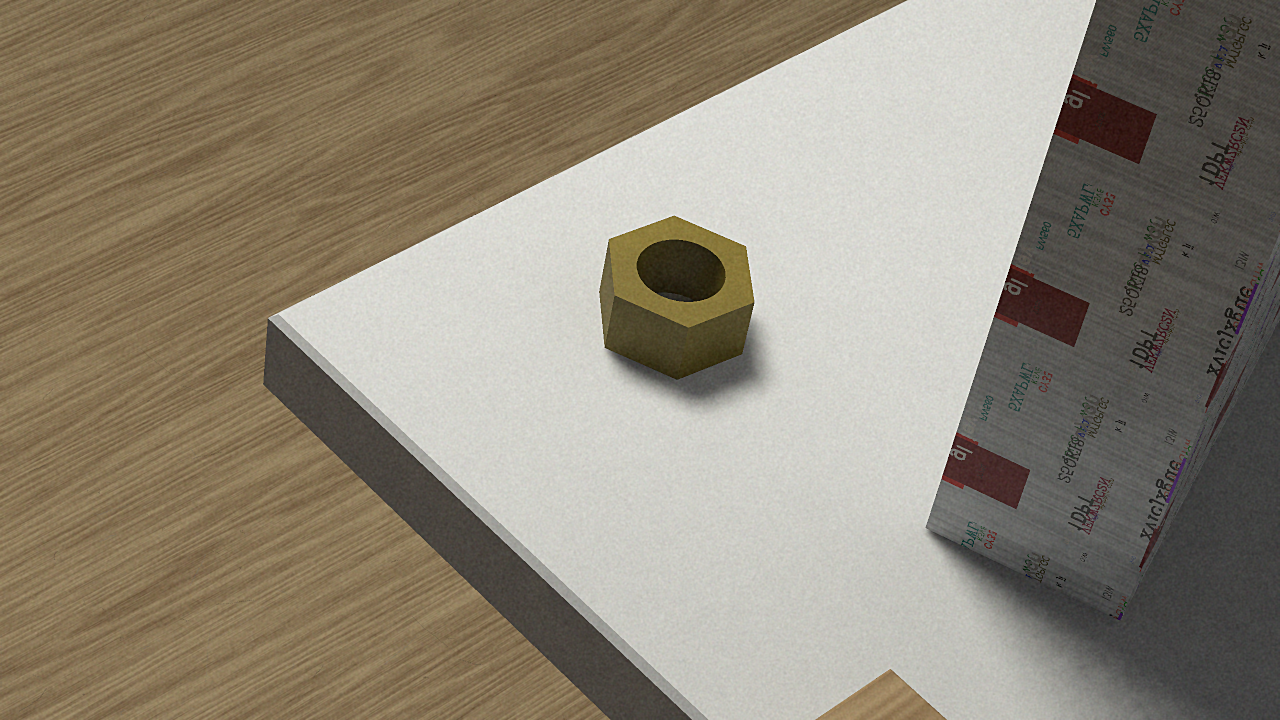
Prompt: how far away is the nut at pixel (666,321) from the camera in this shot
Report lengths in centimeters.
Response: ~76 cm

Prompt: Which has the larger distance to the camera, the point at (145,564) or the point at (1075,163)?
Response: The point at (145,564)

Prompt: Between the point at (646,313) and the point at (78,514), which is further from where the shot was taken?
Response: The point at (78,514)

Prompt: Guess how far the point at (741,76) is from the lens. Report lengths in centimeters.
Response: ~195 cm

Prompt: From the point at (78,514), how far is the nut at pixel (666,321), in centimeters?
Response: ~90 cm

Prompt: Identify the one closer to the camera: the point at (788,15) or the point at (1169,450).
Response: The point at (1169,450)

